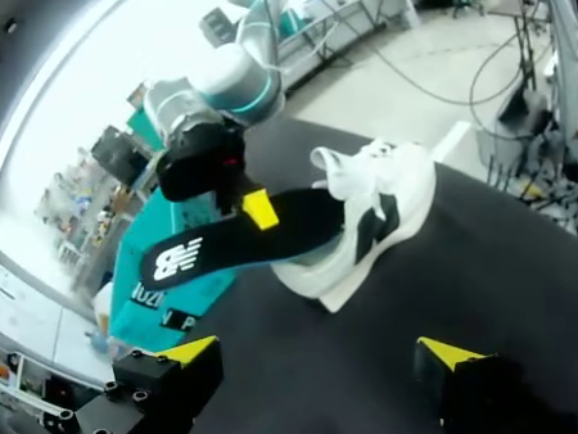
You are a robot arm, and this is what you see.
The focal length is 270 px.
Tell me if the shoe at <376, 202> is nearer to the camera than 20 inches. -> yes
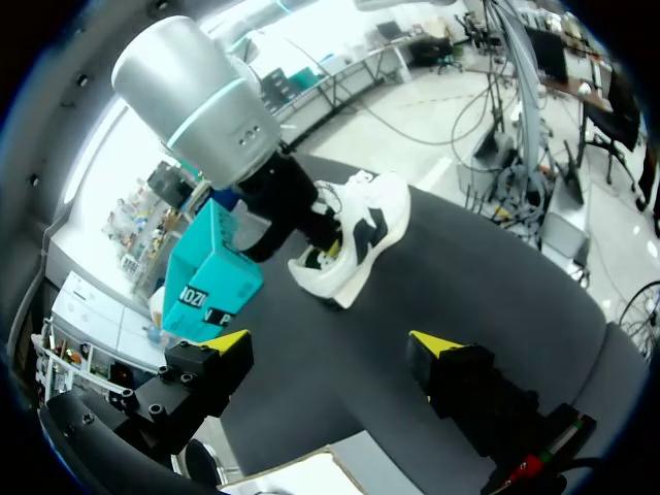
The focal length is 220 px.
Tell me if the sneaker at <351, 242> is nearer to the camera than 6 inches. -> no
